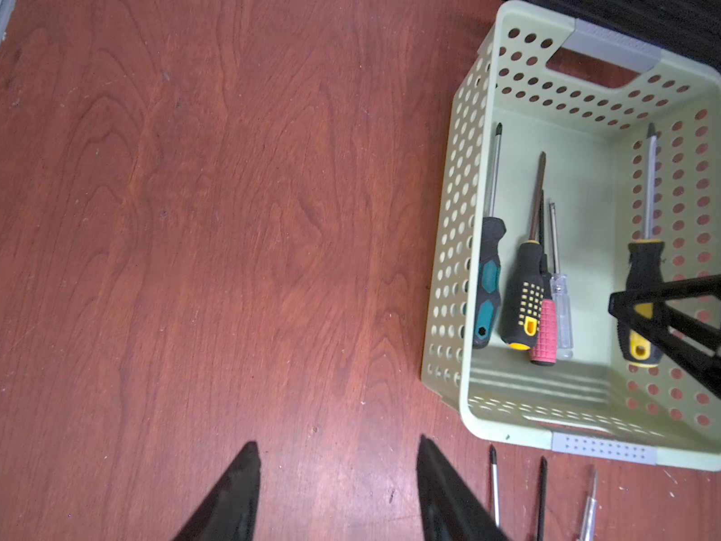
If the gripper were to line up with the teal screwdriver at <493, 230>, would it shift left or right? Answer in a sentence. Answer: In the photo, the teal screwdriver at <493, 230> is found to the right of the gripper.
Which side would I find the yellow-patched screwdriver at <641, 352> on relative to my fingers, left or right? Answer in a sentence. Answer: Aligning the TCP with the yellow-patched screwdriver at <641, 352> requires a shift to the right.
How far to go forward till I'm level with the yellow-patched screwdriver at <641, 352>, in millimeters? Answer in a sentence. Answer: In the pointing direction, the distance still to close between the jaws and the yellow-patched screwdriver at <641, 352> is 106mm.
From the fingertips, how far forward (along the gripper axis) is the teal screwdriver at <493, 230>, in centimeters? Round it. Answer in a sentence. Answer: Measured along the approach axis, the fingertips are short of the teal screwdriver at <493, 230> by 19cm.
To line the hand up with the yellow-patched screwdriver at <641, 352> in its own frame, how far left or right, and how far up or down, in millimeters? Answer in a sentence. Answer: The in-plane displacement from the gripper axis to the yellow-patched screwdriver at <641, 352> amounts to 213mm right and 55mm down.
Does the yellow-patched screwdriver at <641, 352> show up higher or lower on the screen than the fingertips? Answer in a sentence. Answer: In the shot, the yellow-patched screwdriver at <641, 352> appears higher than the fingertips.
